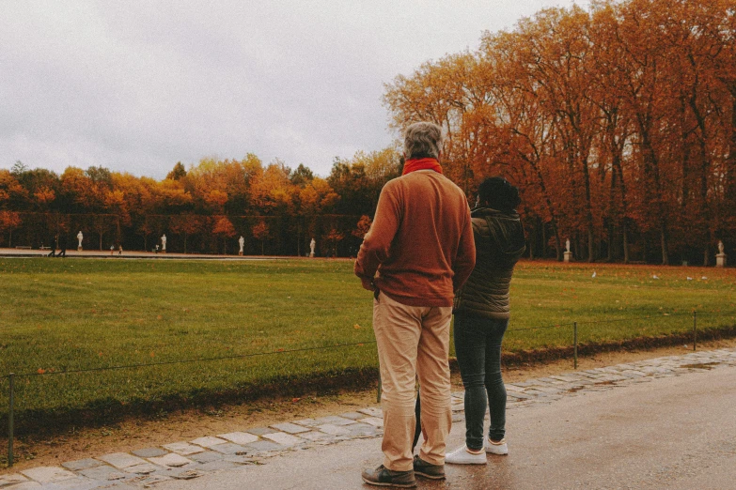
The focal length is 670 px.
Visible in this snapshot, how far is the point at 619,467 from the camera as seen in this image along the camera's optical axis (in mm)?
4680

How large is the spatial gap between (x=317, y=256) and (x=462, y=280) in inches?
2587

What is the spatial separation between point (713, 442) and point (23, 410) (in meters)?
5.72

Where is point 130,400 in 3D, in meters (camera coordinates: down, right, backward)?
(1.47, -2.24, -6.30)

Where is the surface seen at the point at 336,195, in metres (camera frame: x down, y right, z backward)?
(-5.39, -3.49, -73.12)

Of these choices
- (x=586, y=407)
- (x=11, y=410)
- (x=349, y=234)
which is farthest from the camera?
(x=349, y=234)

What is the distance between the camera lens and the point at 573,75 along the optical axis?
155 feet

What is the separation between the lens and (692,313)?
14.4m

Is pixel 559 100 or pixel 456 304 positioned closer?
pixel 456 304

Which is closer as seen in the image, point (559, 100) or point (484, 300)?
point (484, 300)

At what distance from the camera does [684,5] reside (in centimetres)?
3944

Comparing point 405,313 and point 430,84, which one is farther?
point 430,84

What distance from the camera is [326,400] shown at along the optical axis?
724cm

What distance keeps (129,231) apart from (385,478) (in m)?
74.7

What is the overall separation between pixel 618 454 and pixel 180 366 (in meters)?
4.93

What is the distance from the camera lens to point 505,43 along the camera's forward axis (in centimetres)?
4991

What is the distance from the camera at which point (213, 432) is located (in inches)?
232

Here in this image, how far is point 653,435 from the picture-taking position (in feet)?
18.3

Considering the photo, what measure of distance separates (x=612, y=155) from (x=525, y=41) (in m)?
10.4

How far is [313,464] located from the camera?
4828 mm

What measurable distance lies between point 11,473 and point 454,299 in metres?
3.32

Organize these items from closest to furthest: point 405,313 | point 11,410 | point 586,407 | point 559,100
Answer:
point 405,313 → point 11,410 → point 586,407 → point 559,100

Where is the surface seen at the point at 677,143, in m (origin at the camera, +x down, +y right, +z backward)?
(-6.46, 19.60, -42.41)
